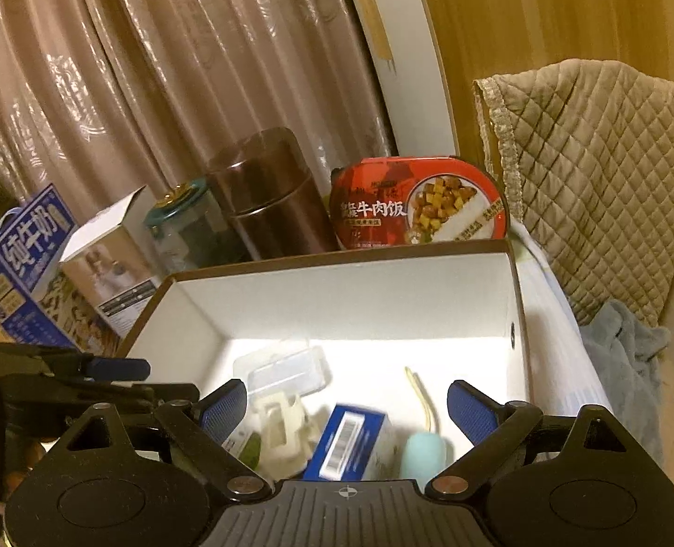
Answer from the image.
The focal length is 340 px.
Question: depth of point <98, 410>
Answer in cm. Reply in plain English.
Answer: The z-distance from the camera to point <98, 410> is 7.1 centimeters.

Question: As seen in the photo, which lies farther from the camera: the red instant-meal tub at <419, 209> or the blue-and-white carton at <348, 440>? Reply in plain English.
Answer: Comparing the blue-and-white carton at <348, 440> and the red instant-meal tub at <419, 209>, the more distant object is the red instant-meal tub.

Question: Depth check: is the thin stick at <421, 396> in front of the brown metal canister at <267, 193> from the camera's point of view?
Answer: Yes

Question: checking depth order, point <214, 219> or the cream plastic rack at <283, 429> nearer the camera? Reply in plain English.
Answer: Looking at point <214, 219> and the cream plastic rack at <283, 429>, what sits nearer the lens is the cream plastic rack at <283, 429>.

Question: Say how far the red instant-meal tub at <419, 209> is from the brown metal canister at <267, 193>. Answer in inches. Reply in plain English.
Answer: As the crow flies, the red instant-meal tub at <419, 209> to the brown metal canister at <267, 193> is 6.3 inches.

